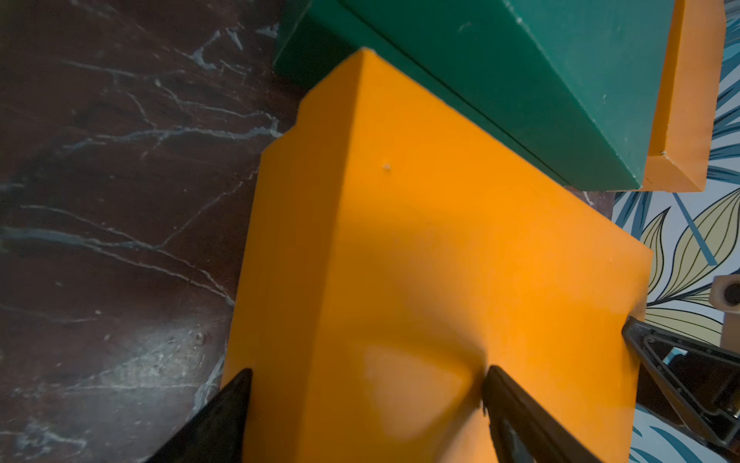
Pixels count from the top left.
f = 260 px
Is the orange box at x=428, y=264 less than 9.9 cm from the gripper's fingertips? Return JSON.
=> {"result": true}
